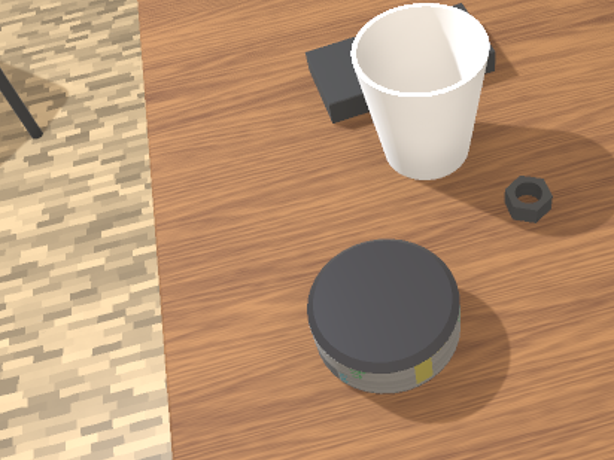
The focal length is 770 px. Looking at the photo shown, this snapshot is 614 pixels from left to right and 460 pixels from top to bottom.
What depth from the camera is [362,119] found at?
55.2cm

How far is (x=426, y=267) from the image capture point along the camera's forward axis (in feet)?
1.41

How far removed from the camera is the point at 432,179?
1.671ft

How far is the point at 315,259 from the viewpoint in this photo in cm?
48.9

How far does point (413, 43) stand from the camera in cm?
49.6

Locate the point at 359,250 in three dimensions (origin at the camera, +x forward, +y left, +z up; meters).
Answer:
(0.444, -0.031, -0.012)

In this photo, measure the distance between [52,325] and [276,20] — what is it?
3.697 feet

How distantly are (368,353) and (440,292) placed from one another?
5.2 centimetres

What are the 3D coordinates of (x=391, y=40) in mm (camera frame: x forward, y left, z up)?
(490, -54, 121)

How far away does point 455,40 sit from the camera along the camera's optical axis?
48.3 centimetres

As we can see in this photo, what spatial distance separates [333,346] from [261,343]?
0.209 ft

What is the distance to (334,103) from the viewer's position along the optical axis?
538 mm

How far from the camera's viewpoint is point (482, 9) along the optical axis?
599 mm

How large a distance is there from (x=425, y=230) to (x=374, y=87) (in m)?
0.10

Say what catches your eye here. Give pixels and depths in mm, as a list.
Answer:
- nut (531,189): 483 mm
